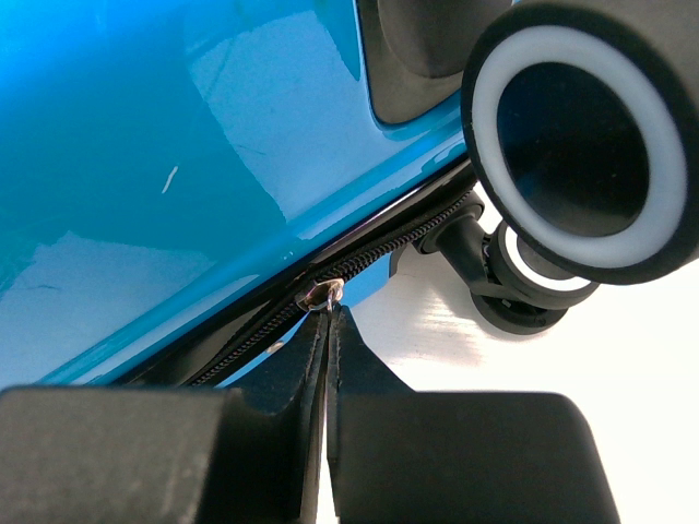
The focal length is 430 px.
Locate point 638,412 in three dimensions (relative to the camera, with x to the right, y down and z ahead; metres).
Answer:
(0.153, 0.075, 0.223)

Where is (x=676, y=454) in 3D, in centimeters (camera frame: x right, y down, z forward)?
(16.7, 9.4, 21.5)

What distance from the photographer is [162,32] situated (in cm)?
7.8

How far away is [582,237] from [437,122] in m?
0.06

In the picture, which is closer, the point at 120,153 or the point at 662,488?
the point at 120,153

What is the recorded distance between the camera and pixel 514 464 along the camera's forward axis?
31 mm

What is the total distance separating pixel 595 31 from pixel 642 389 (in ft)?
0.70

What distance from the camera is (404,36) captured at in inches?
4.44

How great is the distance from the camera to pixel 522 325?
244 millimetres

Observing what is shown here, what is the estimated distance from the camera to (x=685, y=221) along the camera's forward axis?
0.274 feet

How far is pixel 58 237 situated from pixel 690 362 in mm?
289

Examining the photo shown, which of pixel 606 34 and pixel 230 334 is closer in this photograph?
pixel 606 34

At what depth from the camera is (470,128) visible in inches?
4.89

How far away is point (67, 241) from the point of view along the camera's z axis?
0.09 m

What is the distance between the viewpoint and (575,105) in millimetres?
92

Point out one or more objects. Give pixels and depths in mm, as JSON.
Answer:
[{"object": "black zipper", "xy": [401, 237], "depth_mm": 153}, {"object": "black-and-white wheel", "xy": [579, 142], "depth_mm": 96}]

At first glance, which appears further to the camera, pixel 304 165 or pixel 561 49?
pixel 304 165
